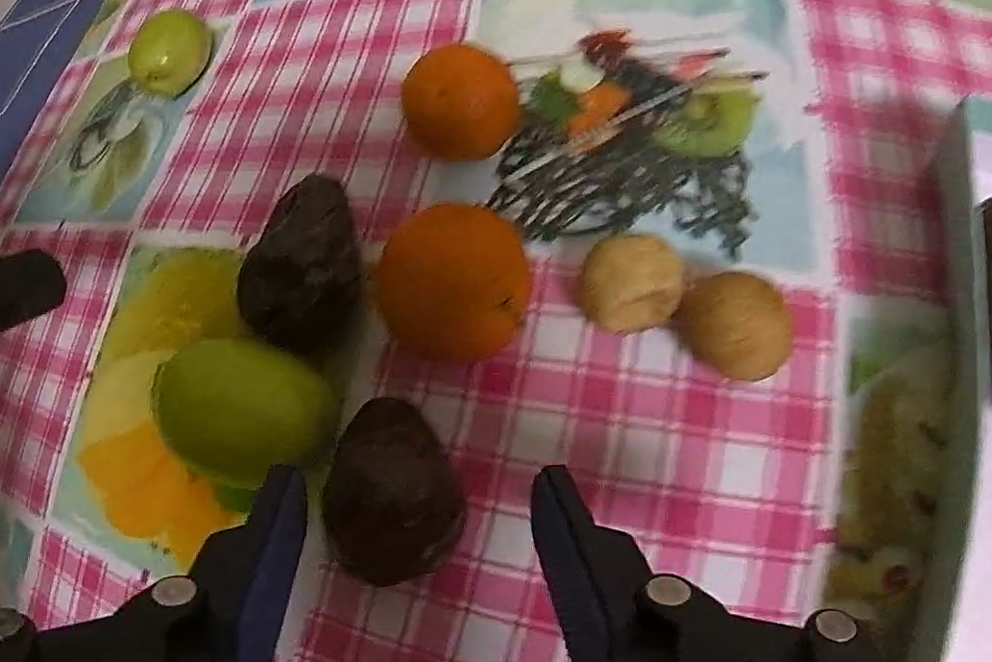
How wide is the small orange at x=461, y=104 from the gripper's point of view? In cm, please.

3.4cm.

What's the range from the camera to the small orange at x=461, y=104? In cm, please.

15.8cm.

